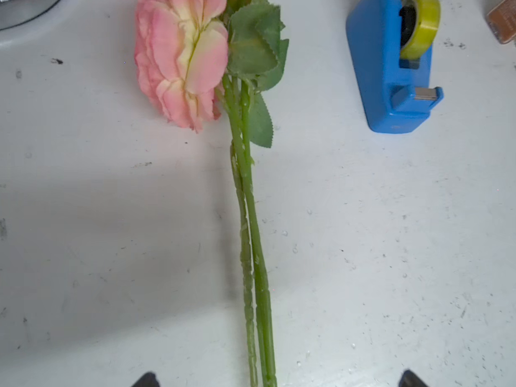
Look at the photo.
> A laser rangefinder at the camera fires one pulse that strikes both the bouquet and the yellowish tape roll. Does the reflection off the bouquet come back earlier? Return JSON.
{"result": "yes"}
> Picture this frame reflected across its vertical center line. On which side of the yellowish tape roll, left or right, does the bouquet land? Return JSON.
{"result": "right"}
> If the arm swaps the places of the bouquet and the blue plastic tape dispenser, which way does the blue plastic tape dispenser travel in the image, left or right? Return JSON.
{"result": "left"}
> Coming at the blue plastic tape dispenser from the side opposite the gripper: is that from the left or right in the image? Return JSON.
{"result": "right"}
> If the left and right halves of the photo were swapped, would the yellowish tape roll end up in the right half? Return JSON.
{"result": "no"}
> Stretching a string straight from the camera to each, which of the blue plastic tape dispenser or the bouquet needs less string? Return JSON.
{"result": "the bouquet"}
